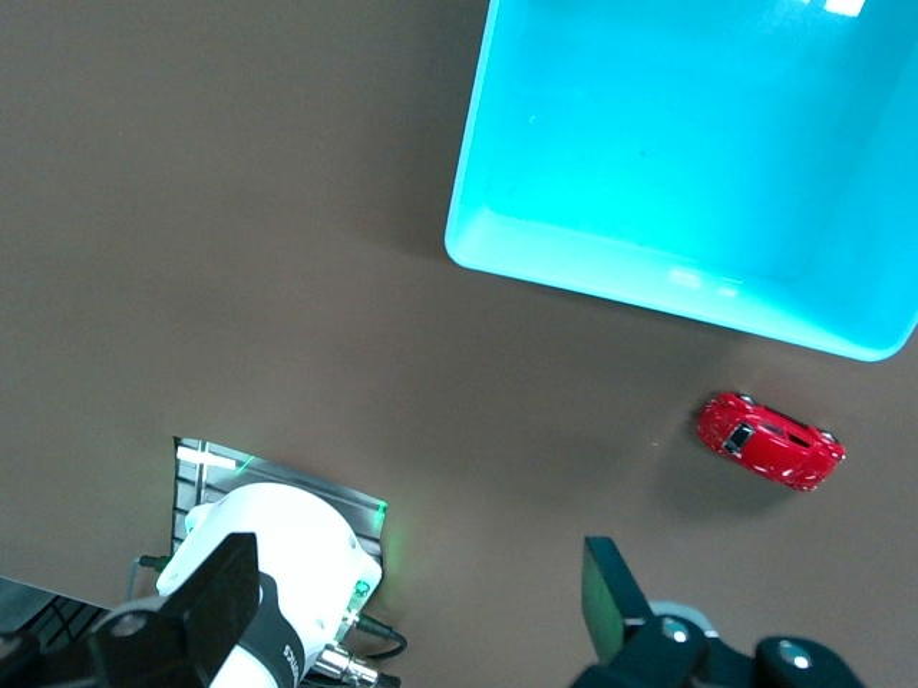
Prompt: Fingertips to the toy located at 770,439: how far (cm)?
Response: around 32 cm

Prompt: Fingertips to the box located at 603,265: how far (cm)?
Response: around 22 cm

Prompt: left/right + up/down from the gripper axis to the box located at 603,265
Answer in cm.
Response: 10 cm right / 9 cm up

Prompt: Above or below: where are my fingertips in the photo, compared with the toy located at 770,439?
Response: below

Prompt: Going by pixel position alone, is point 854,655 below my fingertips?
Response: yes

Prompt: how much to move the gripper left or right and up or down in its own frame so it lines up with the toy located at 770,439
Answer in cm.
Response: 23 cm right / 3 cm down

